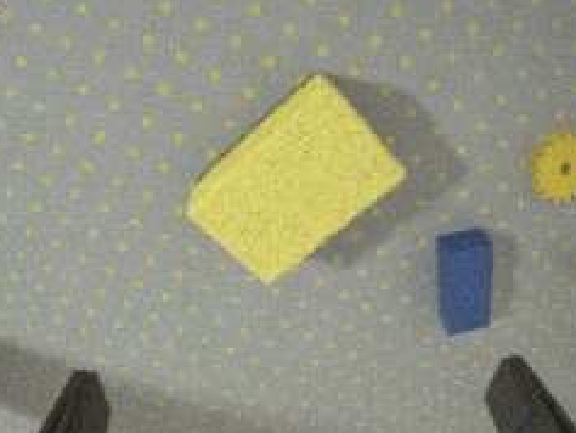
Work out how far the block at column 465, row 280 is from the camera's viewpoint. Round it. 25cm
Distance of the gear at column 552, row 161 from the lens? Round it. 24cm
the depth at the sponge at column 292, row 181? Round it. 20cm
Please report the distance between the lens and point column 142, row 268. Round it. 26cm
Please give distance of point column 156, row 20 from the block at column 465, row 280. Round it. 21cm
